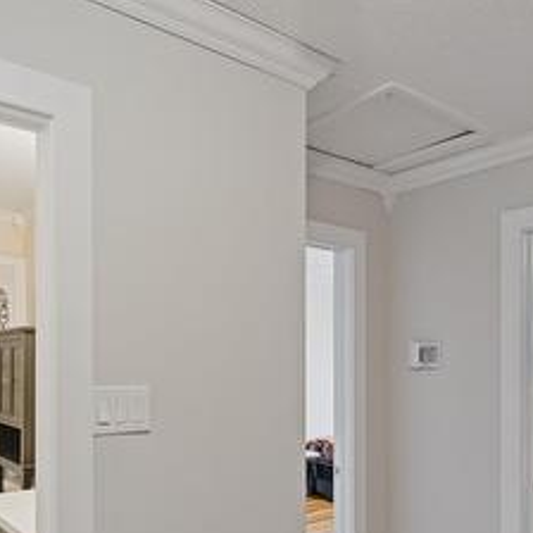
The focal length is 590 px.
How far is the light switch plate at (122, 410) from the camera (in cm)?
150.6
